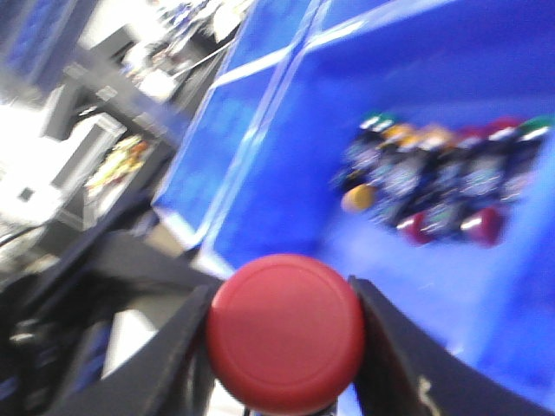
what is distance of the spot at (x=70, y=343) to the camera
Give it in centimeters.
16.0 cm or so.
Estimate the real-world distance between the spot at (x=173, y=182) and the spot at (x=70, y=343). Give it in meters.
Estimated: 0.858 m.
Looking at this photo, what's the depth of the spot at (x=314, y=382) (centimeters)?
About 9.3 cm.
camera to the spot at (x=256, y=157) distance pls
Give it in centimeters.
59.4 cm or so.
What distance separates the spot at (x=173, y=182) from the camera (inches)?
Roughly 39.3 in.
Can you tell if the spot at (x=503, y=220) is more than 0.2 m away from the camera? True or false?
True.
